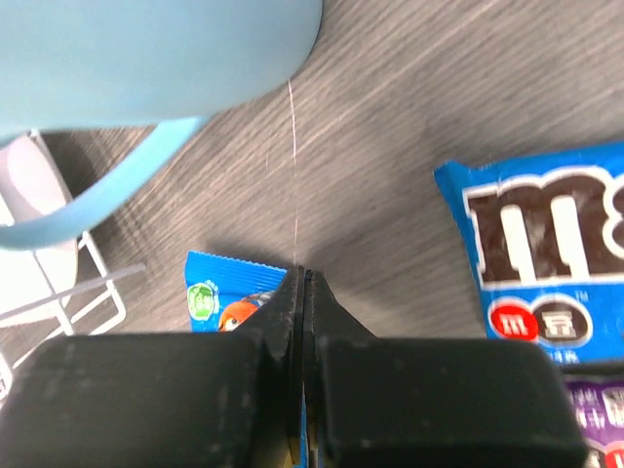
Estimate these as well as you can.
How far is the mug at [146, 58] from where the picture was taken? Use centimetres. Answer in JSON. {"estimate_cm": 7.4}
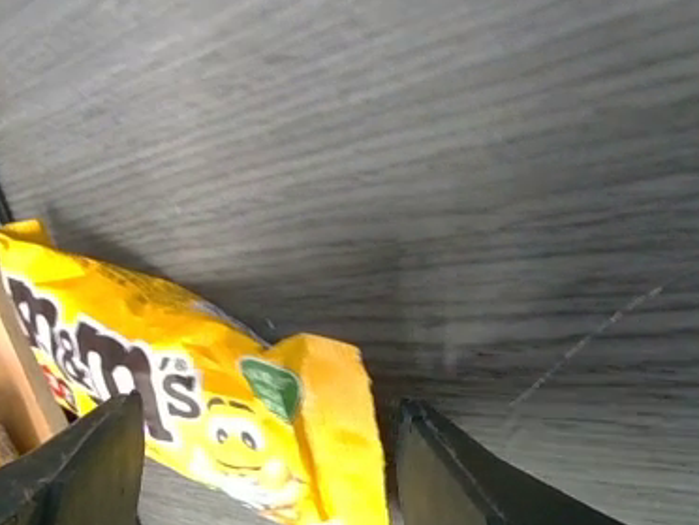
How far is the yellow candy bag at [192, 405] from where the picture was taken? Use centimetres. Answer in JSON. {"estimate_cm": 15.8}
